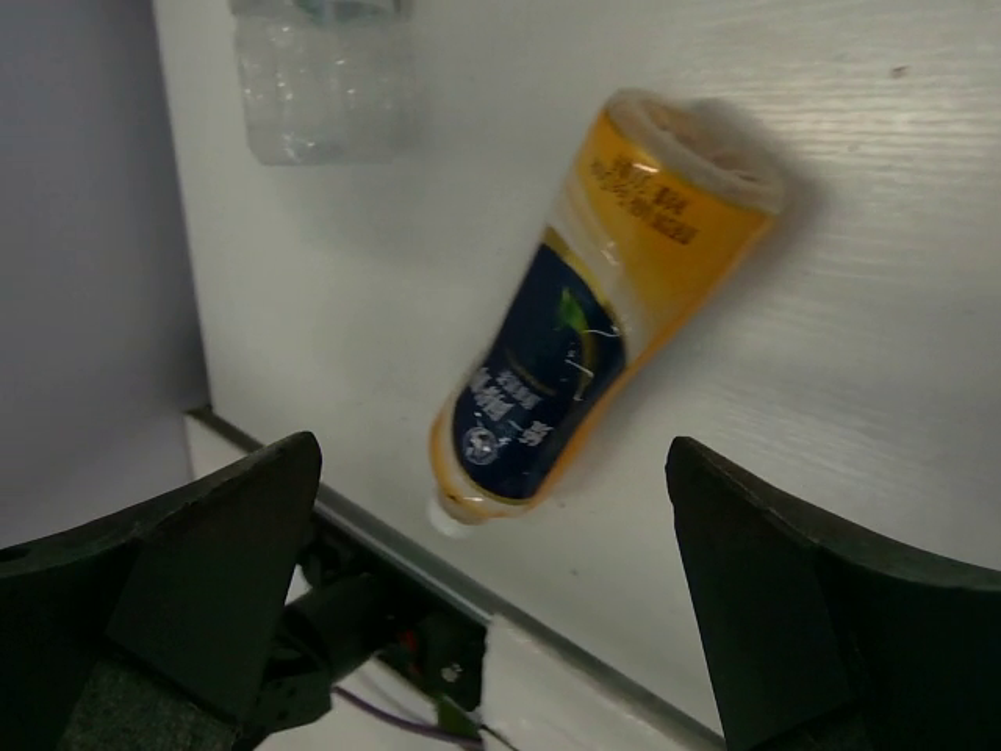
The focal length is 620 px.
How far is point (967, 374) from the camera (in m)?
0.184
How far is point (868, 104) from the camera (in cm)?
18.3
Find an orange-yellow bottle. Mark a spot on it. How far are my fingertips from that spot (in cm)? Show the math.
Where the fingertips would meet: pixel (490, 450), depth: about 14.9 cm
Orange-yellow bottle: pixel (662, 204), depth: about 17.4 cm
Forward = object depth - fingertip depth = 17.4 - 14.9 = 2.5 cm
Right of the fingertips: about 4.8 cm
Down from the fingertips: about -6.6 cm
Straight-line distance = sqrt(forward^2 + right^2 + down^2) = sqrt(2.5^2 + 4.8^2 + (-6.6)^2) = 8.5 cm
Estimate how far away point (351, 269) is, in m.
0.381
